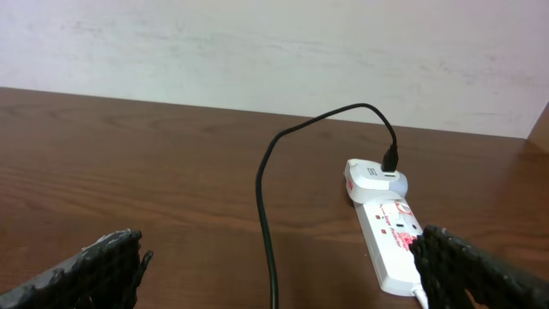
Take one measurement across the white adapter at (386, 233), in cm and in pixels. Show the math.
Physical span ≈ 6.7 cm
Opposite edges: (366, 241), (418, 223)
Span in the image = √((418 − 366)² + (241 − 223)²) = 55 px
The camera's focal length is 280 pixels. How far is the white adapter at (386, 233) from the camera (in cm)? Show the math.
Depth = focal length × physical span / span in the image = 280 × 6.7 / 55 = 34.1 cm
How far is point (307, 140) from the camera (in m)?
0.525
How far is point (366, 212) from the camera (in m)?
0.335
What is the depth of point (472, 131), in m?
0.627
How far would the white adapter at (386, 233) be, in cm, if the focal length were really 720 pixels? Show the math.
Depth = focal length × physical span / span in the image = 720 × 6.7 / 55 = 87.7 cm
